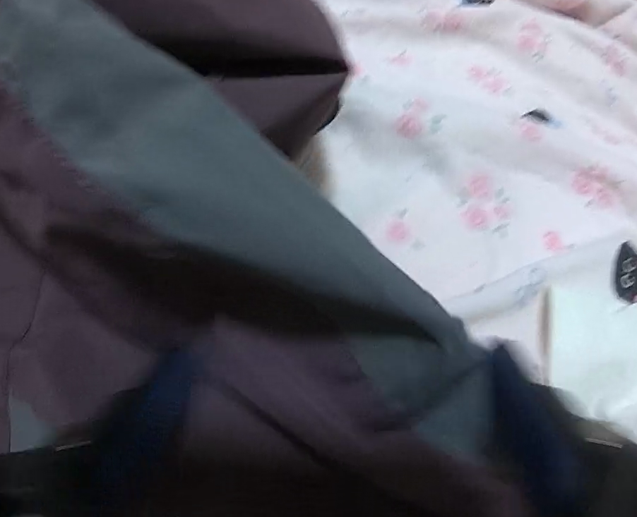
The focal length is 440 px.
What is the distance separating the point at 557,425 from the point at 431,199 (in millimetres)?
117

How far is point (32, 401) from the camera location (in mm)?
95

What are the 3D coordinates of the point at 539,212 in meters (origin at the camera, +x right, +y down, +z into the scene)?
(0.101, -0.020, 0.180)

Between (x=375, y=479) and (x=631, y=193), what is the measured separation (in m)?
0.204

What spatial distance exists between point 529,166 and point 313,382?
15.0cm

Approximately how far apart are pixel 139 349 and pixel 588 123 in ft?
0.898

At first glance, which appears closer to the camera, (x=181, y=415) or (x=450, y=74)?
(x=181, y=415)

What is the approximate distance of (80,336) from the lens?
107mm

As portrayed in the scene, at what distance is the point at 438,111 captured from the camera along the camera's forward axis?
0.187 m

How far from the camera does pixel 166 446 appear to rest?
0.299ft

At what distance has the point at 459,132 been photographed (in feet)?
0.605

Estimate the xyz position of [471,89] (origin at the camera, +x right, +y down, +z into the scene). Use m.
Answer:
(0.084, -0.093, 0.216)

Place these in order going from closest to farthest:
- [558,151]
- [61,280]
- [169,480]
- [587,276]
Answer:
[169,480] → [61,280] → [587,276] → [558,151]

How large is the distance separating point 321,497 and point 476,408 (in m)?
0.048

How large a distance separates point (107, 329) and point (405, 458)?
0.087 m

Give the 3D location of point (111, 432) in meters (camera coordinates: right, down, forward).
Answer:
(-0.040, 0.034, 0.072)

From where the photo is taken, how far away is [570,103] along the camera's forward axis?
23.3 cm

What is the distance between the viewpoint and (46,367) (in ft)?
0.329

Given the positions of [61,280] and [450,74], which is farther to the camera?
[450,74]

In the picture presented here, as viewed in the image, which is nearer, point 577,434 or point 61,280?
point 577,434

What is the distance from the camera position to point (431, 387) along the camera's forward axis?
0.114 m

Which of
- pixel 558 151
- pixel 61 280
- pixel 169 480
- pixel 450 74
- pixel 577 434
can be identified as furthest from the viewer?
pixel 450 74

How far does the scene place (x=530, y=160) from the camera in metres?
0.189
